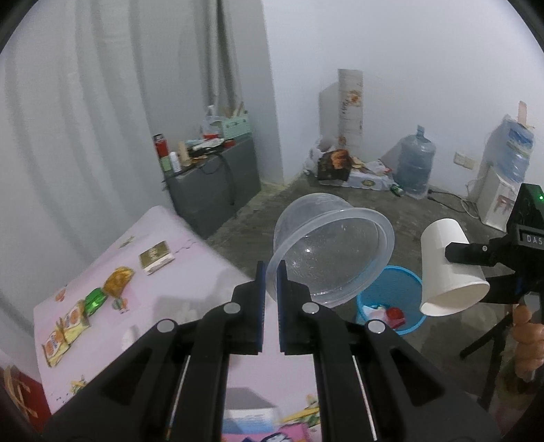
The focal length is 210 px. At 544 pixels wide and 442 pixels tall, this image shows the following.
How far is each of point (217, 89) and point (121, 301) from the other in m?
1.317

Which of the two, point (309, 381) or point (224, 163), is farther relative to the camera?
point (224, 163)

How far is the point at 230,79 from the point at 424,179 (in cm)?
148.2

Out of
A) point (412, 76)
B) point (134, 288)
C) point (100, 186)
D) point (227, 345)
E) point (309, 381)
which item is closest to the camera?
point (227, 345)

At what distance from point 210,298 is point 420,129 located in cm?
149.7

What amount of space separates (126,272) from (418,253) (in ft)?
3.905

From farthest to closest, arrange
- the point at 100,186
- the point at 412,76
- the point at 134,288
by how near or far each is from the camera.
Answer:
the point at 412,76 > the point at 100,186 > the point at 134,288

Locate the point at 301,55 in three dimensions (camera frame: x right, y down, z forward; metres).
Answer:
(0.199, -1.112, 1.109)

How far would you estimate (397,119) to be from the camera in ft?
3.847

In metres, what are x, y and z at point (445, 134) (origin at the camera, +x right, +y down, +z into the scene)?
(1.204, -0.589, 1.018)

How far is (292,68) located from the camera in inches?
43.83

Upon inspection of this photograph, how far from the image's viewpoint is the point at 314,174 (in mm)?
1565

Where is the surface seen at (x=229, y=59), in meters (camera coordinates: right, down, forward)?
(-0.280, -1.056, 1.079)

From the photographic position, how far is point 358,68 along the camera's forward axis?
1112 millimetres

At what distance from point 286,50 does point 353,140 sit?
2.553 ft

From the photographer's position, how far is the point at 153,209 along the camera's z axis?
2.091ft

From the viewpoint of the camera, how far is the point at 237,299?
0.089 metres

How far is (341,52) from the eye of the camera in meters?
1.099

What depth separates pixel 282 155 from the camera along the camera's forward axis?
53.73 inches

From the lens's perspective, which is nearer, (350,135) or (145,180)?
(145,180)

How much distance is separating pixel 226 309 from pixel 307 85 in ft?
5.262

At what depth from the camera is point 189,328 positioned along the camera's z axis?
70 millimetres

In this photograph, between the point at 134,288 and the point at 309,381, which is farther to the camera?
the point at 134,288
